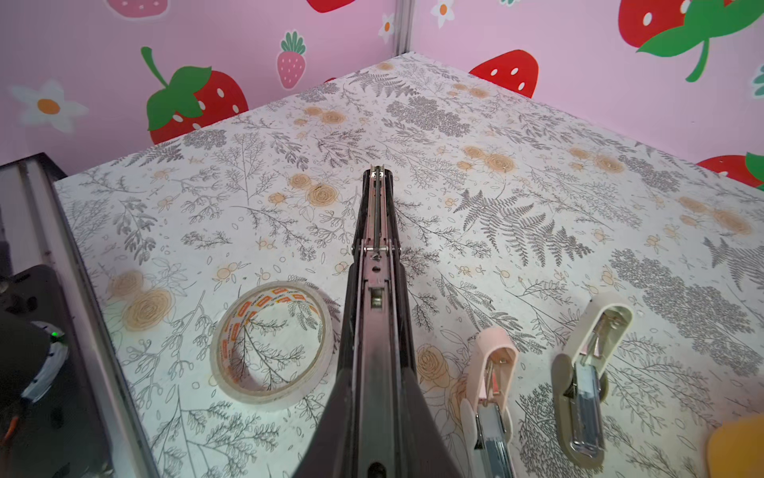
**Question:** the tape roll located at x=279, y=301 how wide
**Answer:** 9.3 cm

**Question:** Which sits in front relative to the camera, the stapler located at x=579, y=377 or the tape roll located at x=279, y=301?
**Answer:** the stapler

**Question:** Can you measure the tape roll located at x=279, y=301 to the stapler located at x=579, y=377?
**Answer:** 25.2 cm

